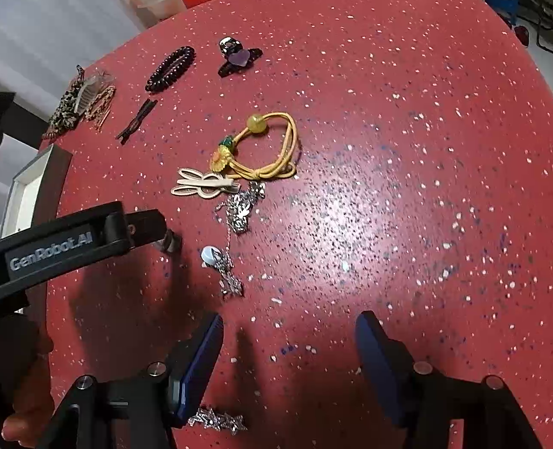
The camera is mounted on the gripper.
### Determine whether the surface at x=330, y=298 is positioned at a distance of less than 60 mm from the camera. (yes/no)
no

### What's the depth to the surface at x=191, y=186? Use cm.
18.0

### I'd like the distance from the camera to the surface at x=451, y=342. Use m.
0.108

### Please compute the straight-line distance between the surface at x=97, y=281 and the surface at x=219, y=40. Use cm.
27.0

